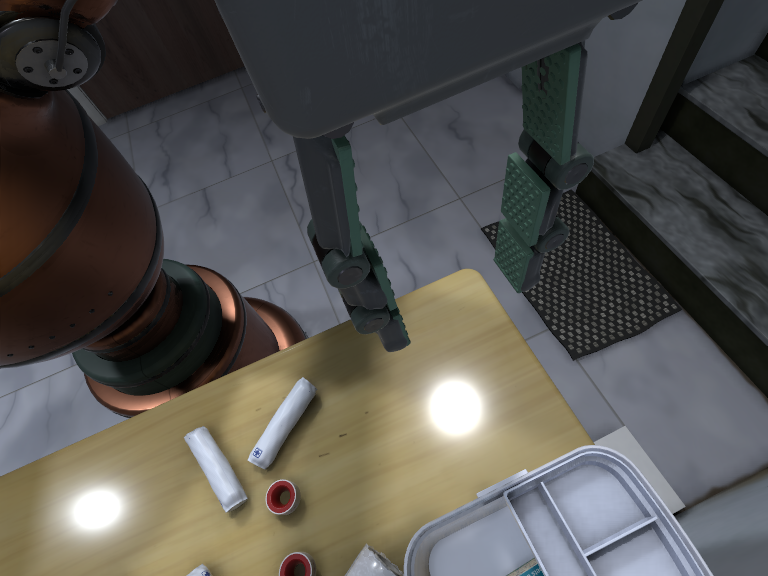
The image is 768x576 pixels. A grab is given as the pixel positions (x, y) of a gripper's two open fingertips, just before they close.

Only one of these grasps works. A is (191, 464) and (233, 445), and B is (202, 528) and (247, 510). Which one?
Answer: A

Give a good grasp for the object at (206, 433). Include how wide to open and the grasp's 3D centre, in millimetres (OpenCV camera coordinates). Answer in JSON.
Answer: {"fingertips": [[201, 481], [236, 452]], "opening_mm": 47, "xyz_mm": [-186, 202, 486]}

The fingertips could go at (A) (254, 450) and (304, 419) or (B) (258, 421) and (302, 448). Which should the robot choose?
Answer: B

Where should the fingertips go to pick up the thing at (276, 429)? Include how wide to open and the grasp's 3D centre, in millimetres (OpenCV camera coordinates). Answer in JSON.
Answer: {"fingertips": [[271, 414], [302, 433]], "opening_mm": 46, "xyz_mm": [-113, 158, 500]}

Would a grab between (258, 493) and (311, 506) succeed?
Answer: Yes

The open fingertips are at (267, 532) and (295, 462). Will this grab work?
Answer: Yes

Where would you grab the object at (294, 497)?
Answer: [[277, 526], [292, 470]]

